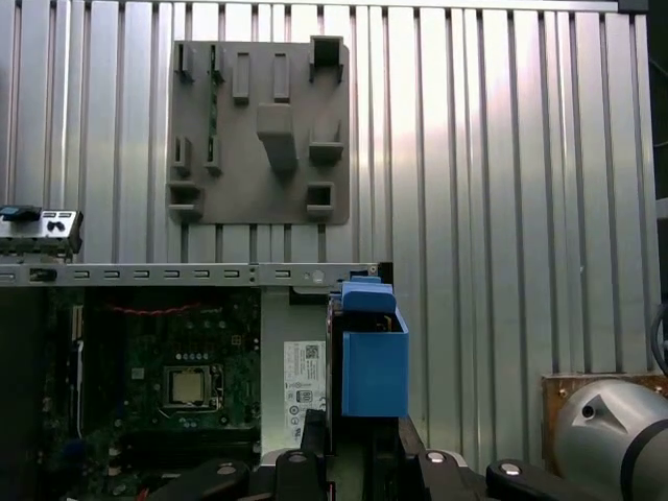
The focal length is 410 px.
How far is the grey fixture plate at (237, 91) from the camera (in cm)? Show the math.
True size ≈ 21.3 cm
Opposite edges: (258, 43), (258, 222)
Size in pixels = 222 − 43 = 179 px
Distance from the camera = focal length × true size ÷ size in pixels = 410 × 21.3 ÷ 179 = 48.8 cm
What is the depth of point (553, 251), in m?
0.497
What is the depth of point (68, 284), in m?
0.299
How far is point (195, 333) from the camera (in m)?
0.452
